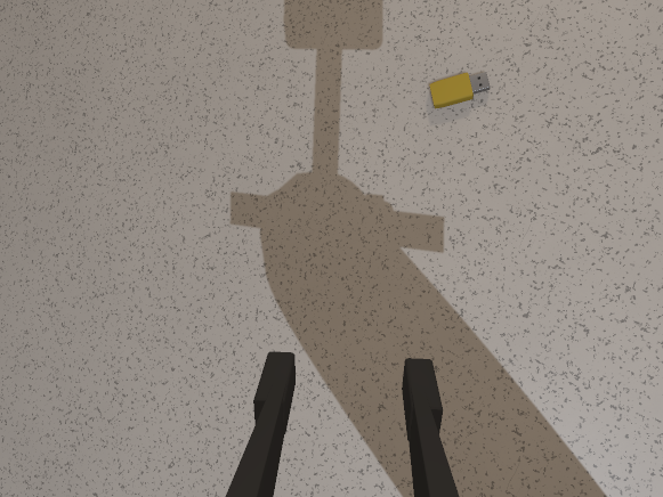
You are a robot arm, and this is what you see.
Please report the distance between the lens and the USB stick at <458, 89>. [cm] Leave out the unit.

31.2

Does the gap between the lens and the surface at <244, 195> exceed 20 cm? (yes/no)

yes

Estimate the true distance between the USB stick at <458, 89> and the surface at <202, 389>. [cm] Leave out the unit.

29.2

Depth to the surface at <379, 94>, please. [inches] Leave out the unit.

13.3

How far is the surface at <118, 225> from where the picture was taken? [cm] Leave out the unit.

39.2

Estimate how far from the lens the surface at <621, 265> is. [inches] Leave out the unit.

10.9

